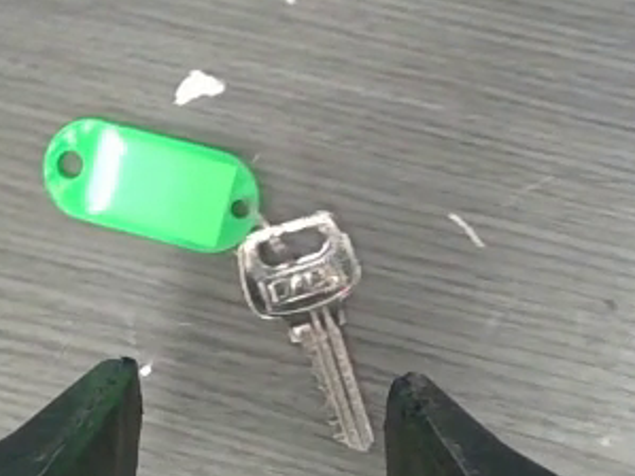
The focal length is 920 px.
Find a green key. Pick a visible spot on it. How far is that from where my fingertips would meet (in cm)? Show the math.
Where the fingertips would meet: pixel (259, 393), depth ≈ 14.9 cm
Green key: pixel (153, 185), depth ≈ 19.7 cm
Forward = object depth - fingertip depth = 19.7 - 14.9 = 4.8 cm
Right of the fingertips ≈ -2.3 cm
Down from the fingertips ≈ -3.8 cm
Total distance = √(forward² + right² + down²) = √(4.8² + (-2.3)² + (-3.8)²) = 6.5 cm
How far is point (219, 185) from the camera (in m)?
0.20
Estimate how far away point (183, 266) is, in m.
0.20
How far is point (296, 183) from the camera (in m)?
0.20
